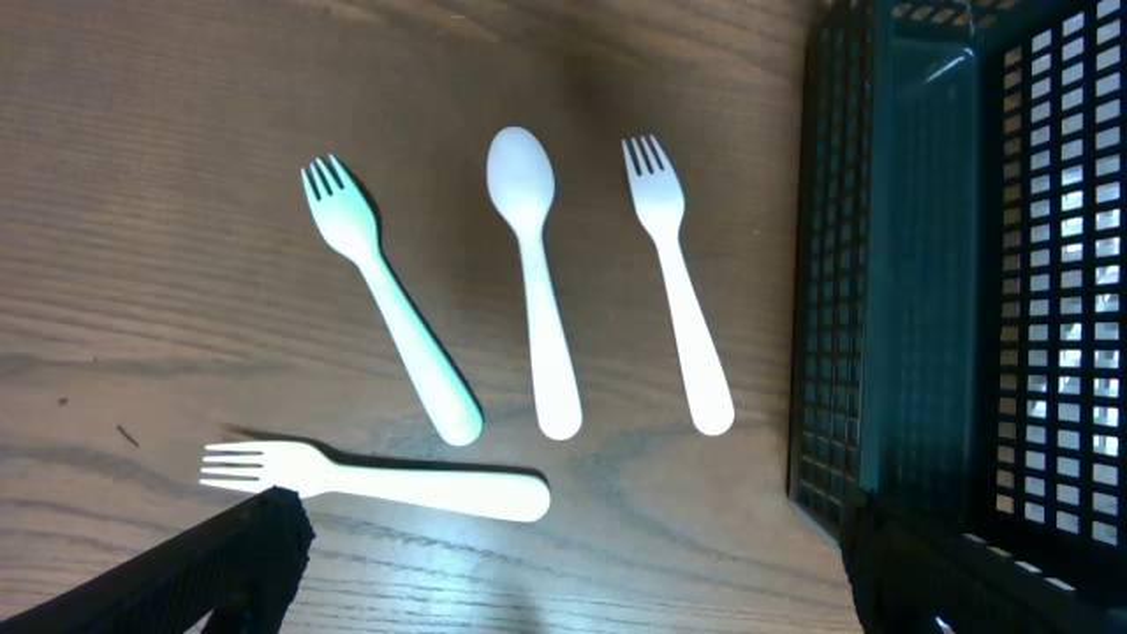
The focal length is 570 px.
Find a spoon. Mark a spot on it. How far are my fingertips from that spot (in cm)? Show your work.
Where the fingertips would meet: pixel (561, 521), depth ≈ 9.5 cm
Spoon: pixel (518, 168), depth ≈ 28.7 cm
Forward = object depth − fingertip depth = 28.7 − 9.5 = 19.2 cm
Right of the fingertips ≈ -2.4 cm
Down from the fingertips ≈ -10.9 cm
Distance = √(forward² + right² + down²) = √(19.2² + (-2.4)² + (-10.9)²) = 22.2 cm
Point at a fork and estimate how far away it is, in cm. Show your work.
Position in the image: (655, 185)
Edge pixels: (642, 138), (722, 432)
Apparent size = √((722 − 642)² + (432 − 138)²) = 305 px
Real size ≈ 15.9 cm
Distance = focal length × real size / apparent size = 570 × 15.9 / 305 = 29.7 cm
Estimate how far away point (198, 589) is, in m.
0.071
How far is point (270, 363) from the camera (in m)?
0.277
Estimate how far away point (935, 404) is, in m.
0.306
